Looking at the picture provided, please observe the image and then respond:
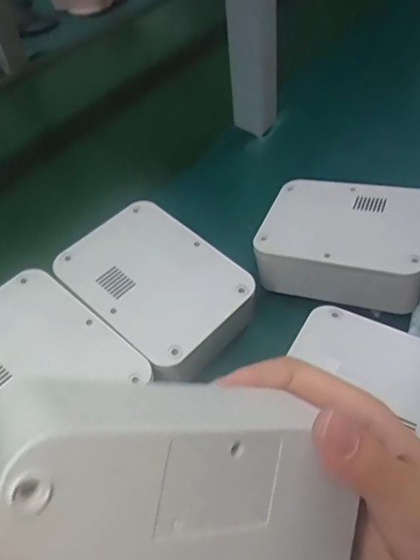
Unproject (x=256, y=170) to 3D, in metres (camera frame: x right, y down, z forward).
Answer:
(0.057, -0.133, 0.596)

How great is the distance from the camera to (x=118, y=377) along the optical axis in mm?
311

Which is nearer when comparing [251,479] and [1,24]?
[251,479]

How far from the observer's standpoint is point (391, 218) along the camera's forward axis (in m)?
0.382

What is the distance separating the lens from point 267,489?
159 millimetres

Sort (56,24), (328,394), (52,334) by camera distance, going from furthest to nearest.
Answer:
(56,24) > (52,334) > (328,394)

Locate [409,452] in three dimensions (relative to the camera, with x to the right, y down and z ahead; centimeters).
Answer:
(7.7, 6.7, 19.2)

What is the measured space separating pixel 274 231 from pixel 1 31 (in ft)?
1.958

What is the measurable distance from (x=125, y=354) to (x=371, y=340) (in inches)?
6.26

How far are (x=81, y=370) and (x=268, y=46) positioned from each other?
383 mm

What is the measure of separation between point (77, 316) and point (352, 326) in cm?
18.5

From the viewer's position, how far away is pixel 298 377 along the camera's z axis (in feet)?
0.691

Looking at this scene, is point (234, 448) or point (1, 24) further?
point (1, 24)

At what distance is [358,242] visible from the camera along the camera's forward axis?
14.37 inches

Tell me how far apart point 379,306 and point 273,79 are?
299 mm

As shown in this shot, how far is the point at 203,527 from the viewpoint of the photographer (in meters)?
0.148

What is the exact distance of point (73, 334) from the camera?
32.7 centimetres

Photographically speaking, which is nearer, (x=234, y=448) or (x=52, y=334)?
(x=234, y=448)

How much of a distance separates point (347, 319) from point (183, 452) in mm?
215

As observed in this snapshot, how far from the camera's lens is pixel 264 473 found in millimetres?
158

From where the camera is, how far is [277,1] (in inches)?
19.24

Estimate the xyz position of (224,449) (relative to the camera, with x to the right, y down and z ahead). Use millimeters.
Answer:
(4, 51, 150)

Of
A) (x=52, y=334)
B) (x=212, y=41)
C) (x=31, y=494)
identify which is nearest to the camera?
(x=31, y=494)
